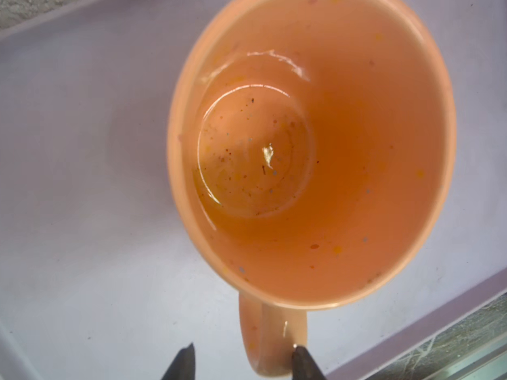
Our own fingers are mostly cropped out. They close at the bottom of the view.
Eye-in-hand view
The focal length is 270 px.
Input: Is the gripper lined up with the peach-orange mug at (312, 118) to within 33 mm? Reply YES or NO.
Output: NO
Input: Can you tell how far the peach-orange mug is from the camera (mm)? Answer in a sentence.
Output: From where the picture was taken, the peach-orange mug is about 147 mm away.
